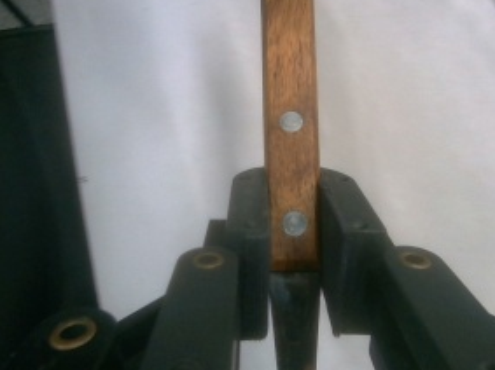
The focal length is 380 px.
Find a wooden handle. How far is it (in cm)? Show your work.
Position in the image: (289, 53)
Endpoints: (264, 118), (315, 116)
Size in pixels = √((315 - 264)² + (118 - 116)²) = 51 px
True size ≈ 1.2 cm
Depth = focal length · true size / size in pixels = 380 · 1.2 / 51 = 8.9 cm
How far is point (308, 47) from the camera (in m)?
0.089
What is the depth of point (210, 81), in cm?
17.8
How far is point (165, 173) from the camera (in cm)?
16.0
